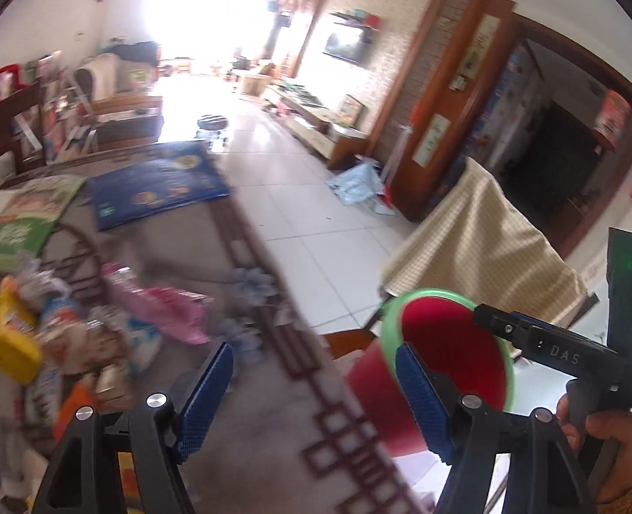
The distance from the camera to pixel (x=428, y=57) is 5.5 ft.
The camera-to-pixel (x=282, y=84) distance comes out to 10.5 ft.
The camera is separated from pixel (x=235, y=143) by 7.9 ft.
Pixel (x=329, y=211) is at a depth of 6.6 ft.
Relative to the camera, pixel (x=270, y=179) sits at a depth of 6.8 ft.
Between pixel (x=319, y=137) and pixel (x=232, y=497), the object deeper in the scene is pixel (x=319, y=137).
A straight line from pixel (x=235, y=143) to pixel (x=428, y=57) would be 6.4 ft long.
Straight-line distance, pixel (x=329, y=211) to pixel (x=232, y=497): 6.3 ft.
